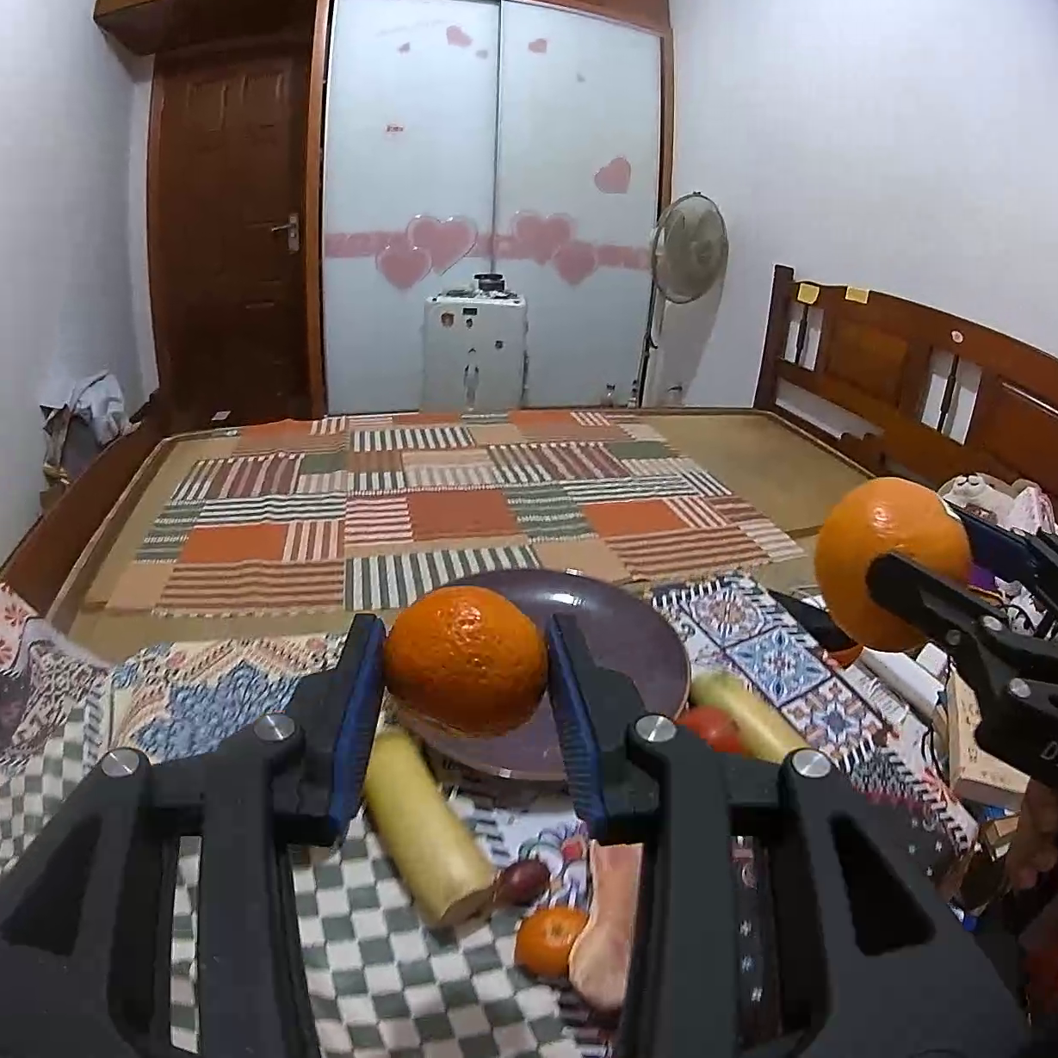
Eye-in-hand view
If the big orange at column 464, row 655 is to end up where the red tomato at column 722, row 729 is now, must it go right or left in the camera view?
right
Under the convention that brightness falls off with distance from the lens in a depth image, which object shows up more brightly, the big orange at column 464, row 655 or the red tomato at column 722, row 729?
the big orange
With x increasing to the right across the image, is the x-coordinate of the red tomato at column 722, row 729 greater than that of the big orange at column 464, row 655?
yes
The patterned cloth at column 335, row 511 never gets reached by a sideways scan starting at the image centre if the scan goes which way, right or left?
right
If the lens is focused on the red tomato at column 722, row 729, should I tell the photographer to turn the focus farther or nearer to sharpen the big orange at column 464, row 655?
nearer
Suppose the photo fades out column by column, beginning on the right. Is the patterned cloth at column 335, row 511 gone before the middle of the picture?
no
